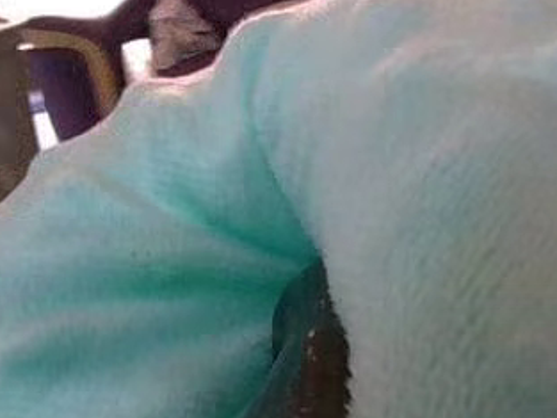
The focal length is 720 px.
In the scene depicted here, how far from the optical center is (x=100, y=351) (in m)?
0.093

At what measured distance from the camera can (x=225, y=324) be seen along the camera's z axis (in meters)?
0.098

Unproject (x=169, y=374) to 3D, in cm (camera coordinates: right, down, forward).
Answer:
(-1.4, 2.1, 9.2)

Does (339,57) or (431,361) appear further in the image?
(339,57)

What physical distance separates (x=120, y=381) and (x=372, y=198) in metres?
0.044

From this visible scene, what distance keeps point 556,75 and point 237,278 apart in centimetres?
4.9

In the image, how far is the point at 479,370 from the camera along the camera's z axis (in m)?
0.056

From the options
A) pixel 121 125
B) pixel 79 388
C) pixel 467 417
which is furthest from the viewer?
pixel 121 125

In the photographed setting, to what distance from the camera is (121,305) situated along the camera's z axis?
0.097 meters

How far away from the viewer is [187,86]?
11.5cm

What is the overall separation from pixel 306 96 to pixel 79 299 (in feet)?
0.132

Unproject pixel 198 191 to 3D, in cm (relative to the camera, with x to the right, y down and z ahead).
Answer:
(-1.1, -0.2, 10.1)

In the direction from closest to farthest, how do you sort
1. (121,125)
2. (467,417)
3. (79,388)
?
1. (467,417)
2. (79,388)
3. (121,125)

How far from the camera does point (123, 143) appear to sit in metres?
0.113

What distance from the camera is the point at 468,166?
0.061 meters

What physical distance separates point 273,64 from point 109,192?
3.0 cm

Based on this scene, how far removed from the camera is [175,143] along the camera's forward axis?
0.347ft

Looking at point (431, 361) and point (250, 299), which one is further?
point (250, 299)

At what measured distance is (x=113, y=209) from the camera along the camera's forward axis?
0.339 feet

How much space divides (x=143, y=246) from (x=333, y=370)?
4.5 centimetres

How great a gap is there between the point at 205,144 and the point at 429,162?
1.81 inches

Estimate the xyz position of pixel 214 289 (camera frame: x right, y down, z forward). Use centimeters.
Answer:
(-0.9, 1.1, 10.0)
